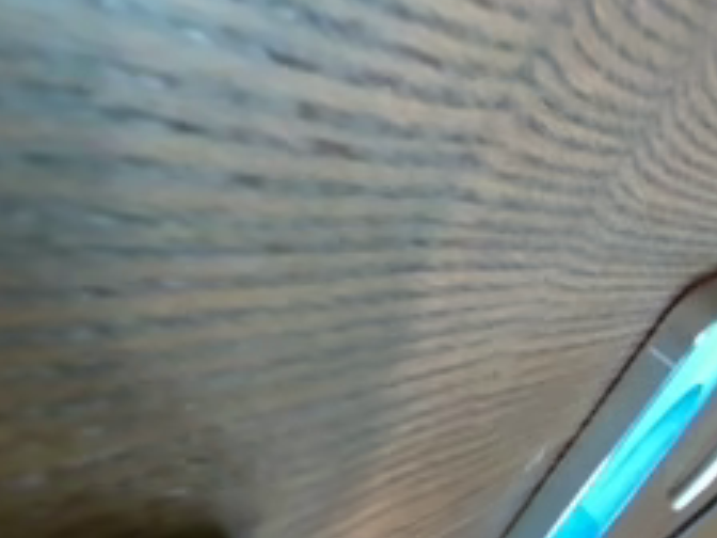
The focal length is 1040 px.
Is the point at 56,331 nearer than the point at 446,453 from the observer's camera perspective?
Yes

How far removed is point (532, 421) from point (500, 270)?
67mm

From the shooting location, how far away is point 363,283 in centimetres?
7.7

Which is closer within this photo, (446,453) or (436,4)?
(436,4)

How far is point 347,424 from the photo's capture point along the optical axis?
95mm

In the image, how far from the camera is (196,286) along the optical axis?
0.059 metres

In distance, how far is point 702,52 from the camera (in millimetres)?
104

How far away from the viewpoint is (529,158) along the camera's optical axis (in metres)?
0.087

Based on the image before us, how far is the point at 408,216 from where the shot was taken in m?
0.075

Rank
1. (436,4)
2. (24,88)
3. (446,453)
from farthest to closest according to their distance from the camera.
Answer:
(446,453), (436,4), (24,88)

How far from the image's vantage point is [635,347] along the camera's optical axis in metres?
0.191

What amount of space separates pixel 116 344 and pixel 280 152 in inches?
0.54

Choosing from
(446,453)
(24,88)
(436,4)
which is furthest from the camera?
(446,453)

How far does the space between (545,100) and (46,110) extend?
0.049 metres

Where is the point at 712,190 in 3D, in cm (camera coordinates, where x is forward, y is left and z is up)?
(15.2, -5.0, 1.1)

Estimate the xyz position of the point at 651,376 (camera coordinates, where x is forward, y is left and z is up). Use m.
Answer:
(0.194, -0.053, -0.020)

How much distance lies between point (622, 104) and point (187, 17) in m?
0.060

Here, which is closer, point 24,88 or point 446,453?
point 24,88

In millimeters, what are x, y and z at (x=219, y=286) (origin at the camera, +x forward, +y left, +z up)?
(61, 8, -1)

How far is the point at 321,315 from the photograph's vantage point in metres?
0.075

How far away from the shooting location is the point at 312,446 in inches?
3.59

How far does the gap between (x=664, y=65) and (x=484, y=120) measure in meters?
0.031

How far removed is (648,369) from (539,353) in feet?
0.218
